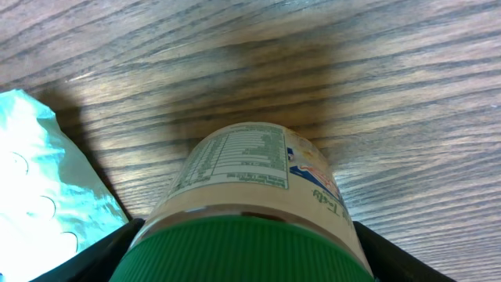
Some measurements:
**Question:** How far is the green ribbed lid from my fingertips, in centimeters? Just the number.
**Answer:** 4.4

